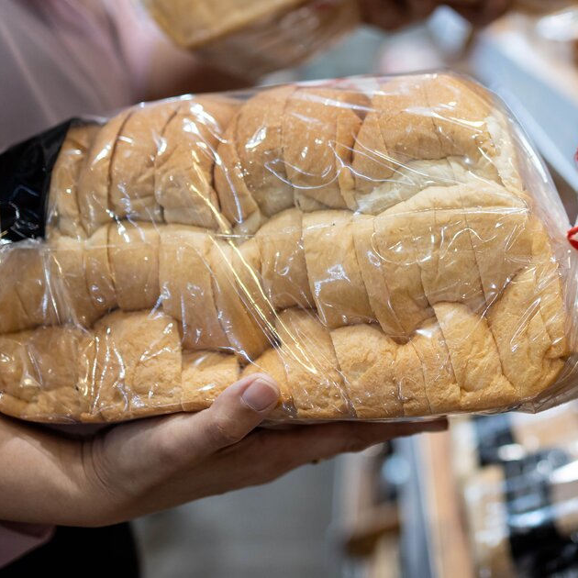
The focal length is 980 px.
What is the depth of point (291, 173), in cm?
41.0
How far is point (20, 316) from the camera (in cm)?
44.1
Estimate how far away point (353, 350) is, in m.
0.399
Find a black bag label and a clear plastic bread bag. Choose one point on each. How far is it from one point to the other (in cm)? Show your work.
Black bag label: at (27, 183), depth ≈ 43.5 cm
Clear plastic bread bag: at (272, 258), depth ≈ 40.8 cm
Gap in the image plane ≈ 11.5 cm
Depth gap = 43.5 − 40.8 = 2.7 cm
Distance = √(gap in the image plane² + depth gap²) = √(11.5² + 2.7²) = 11.8 cm
